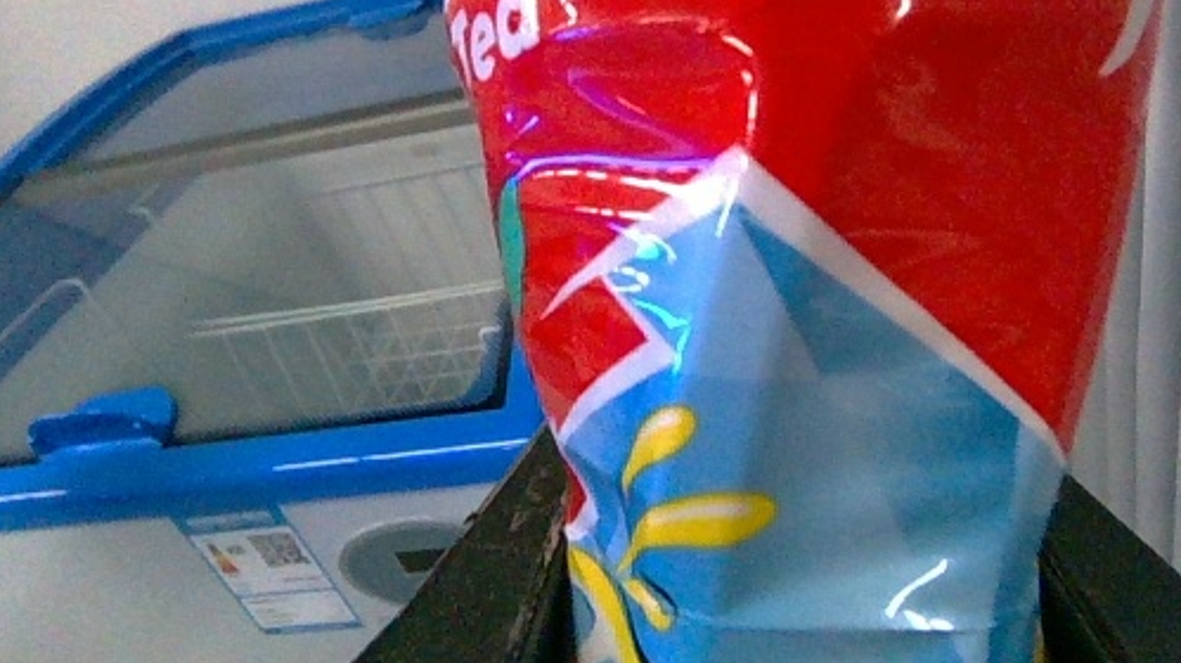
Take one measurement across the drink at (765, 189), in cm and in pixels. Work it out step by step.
True span: about 4.7 cm
Opposite edges: (488, 189), (1130, 189)
Span in the image = 1130 - 488 = 642 px
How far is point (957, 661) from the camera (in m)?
0.06
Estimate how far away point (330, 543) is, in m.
0.53
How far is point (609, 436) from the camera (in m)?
0.07
